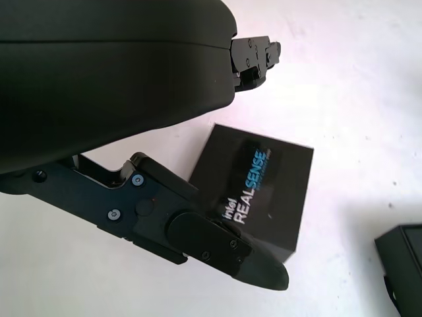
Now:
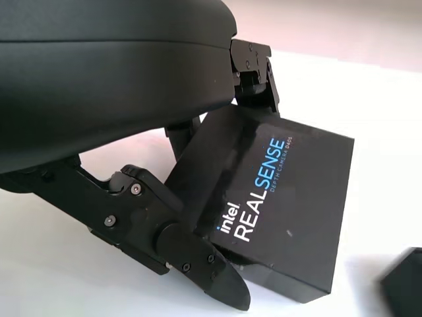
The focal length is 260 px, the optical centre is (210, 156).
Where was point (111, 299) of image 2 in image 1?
[192, 270]
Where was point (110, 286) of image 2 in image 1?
[190, 262]
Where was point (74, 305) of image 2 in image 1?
[172, 274]
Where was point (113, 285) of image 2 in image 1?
[191, 261]
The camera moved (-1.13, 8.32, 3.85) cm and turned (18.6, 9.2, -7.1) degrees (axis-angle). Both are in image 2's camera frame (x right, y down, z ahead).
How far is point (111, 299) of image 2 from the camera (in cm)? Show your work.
Match in image 1: (192, 270)
Lens distortion: small
Corrected for the turn = (192, 270) rotated by (-18.6, -9.2, 7.1) degrees = (115, 392)
Parallax in y = 392 − 299 = 93 px
Pixels from centre = 392 − 156 = 236 px
Depth = (focal length × move down − pixels from centre × move ahead) / parallax = (260 × 8.32 − 236 × 3.85) / 93 = (2163.2 − 908.6) / 93 = 1254.6 / 93 = 13.5 cm
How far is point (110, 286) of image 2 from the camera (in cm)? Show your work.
Match in image 1: (190, 262)
Lens distortion: small
Corrected for the turn = (190, 262) rotated by (-18.6, -9.2, 7.1) degrees = (115, 379)
Parallax in y = 379 − 286 = 93 px
Pixels from centre = 379 − 156 = 223 px
Depth = (focal length × move down − pixels from centre × move ahead) / parallax = (260 × 8.32 − 223 × 3.85) / 93 = (2163.2 − 858.55) / 93 = 1304.65 / 93 = 14.0 cm
